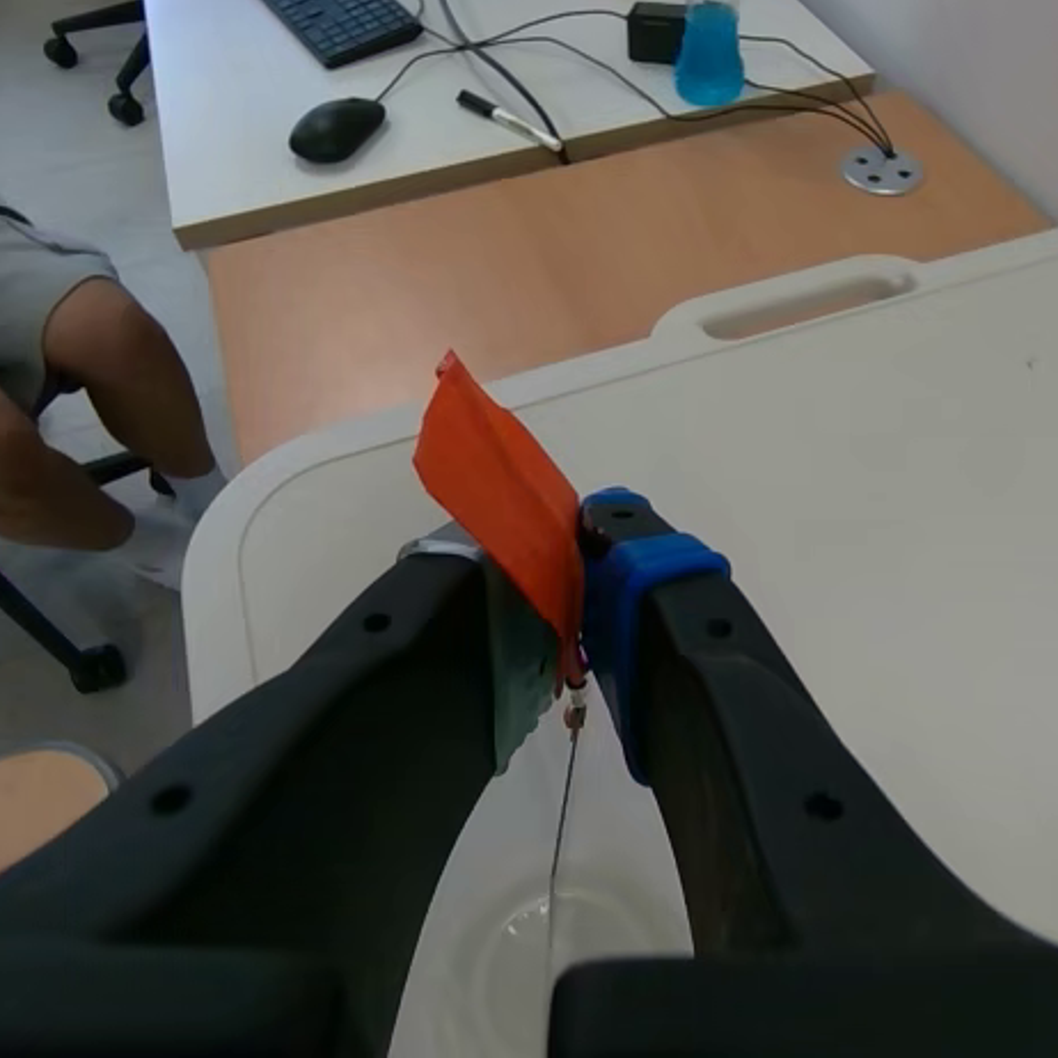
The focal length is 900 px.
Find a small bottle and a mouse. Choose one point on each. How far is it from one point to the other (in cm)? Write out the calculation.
Small bottle: pixel (711, 67), depth ≈ 85.3 cm
Mouse: pixel (335, 129), depth ≈ 80.6 cm
Offset in the image plane ≈ 35.2 cm
Depth offset = 85.3 - 80.6 = 4.7 cm
Total distance = sqrt(offset in the image plane^2 + depth offset^2) = sqrt(35.2^2 + 4.7^2) = 35.5 cm
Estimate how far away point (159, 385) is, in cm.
109.0
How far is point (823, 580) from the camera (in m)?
0.31
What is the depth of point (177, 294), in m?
1.71
